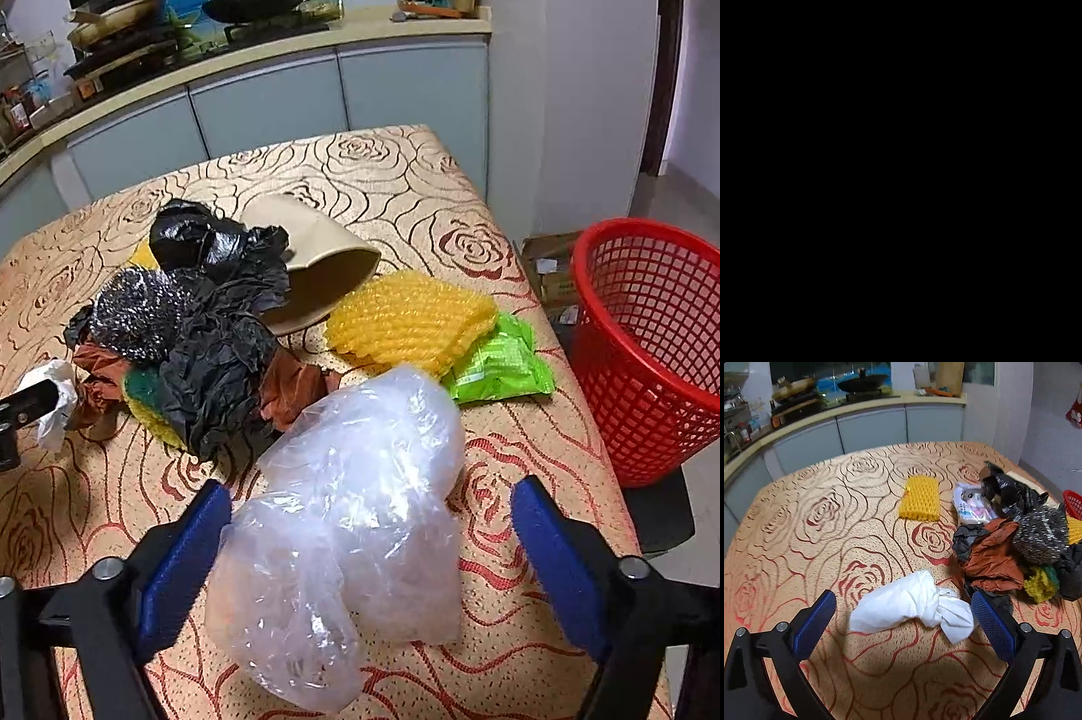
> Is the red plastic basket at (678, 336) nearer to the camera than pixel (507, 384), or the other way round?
pixel (507, 384)
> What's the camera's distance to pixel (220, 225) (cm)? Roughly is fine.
22 centimeters
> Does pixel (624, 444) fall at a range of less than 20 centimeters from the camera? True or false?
false
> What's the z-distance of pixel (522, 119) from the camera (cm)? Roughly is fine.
80 centimeters
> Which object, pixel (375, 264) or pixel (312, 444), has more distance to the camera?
pixel (375, 264)
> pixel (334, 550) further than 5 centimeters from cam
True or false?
true
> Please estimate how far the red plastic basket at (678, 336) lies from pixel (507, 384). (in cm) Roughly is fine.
30 centimeters
